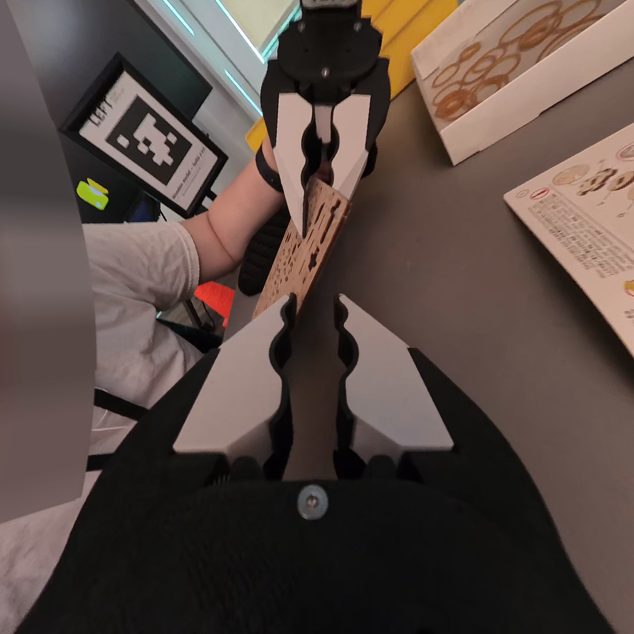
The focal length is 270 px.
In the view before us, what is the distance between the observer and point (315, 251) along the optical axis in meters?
0.161

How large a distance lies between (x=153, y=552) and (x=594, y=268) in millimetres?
175

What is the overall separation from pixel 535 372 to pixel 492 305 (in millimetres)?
42

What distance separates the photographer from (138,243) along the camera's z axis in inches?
13.74

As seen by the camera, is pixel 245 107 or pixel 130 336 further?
pixel 245 107

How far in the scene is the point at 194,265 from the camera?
40.3 cm

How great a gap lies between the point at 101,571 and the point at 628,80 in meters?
0.304

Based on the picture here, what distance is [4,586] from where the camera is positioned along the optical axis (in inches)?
7.73

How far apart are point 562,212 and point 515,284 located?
43 mm

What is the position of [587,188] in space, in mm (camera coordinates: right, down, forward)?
(142, -67, 139)

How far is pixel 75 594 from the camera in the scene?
43mm

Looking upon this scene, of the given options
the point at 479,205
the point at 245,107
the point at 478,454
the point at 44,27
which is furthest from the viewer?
the point at 245,107

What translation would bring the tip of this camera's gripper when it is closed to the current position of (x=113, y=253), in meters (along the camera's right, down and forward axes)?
(-0.250, -0.065, 0.176)

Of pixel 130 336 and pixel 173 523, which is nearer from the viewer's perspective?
pixel 173 523

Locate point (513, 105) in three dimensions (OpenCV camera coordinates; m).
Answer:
(0.135, -0.145, 0.182)

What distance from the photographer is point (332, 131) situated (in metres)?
0.193

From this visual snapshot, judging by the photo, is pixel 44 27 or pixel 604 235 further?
pixel 44 27

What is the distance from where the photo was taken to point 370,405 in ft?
0.241

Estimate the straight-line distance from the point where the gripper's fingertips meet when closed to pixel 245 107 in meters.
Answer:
2.584

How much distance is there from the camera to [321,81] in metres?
0.189

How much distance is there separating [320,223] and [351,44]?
14.0cm

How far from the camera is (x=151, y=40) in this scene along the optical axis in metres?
0.974

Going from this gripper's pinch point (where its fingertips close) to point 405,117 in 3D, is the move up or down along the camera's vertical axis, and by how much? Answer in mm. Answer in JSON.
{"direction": "up", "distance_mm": 219}

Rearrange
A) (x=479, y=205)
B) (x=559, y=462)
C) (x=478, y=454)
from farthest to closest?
(x=479, y=205) > (x=559, y=462) > (x=478, y=454)

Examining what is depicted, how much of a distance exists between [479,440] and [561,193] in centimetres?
16.2

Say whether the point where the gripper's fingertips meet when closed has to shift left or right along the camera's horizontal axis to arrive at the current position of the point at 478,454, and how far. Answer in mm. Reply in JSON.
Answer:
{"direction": "right", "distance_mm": 39}

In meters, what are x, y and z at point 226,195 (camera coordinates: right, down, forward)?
(-0.134, -0.179, 0.393)
